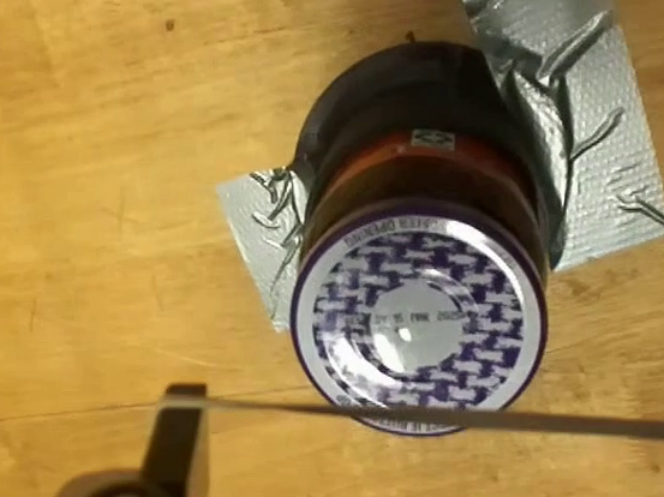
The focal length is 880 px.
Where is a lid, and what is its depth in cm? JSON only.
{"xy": [420, 301], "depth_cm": 23.0}
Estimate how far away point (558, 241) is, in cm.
34.8
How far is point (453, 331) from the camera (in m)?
0.23
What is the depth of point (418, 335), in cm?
23.3
